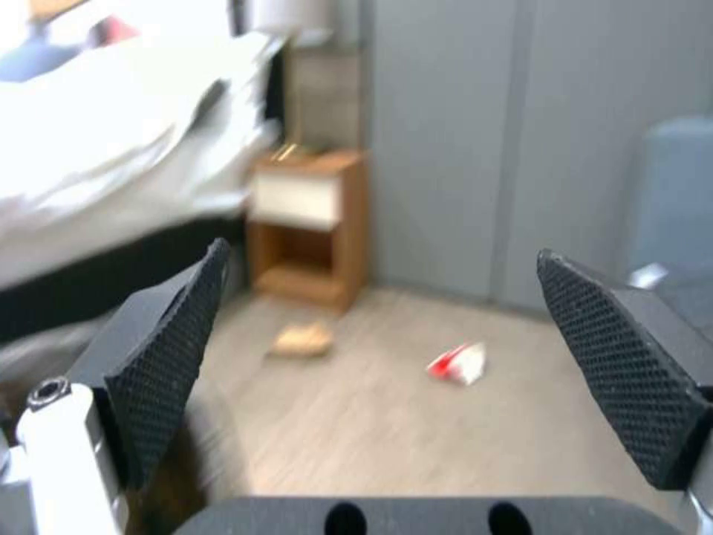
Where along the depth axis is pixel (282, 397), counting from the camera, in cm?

Around 100.3 cm

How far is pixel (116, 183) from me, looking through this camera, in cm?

Around 88.6 cm

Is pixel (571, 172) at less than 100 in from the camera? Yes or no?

Yes

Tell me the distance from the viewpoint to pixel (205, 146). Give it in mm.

Around 1191 mm

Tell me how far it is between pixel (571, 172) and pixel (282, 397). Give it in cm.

Around 106.9 cm

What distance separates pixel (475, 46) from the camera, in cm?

Around 123.0 cm

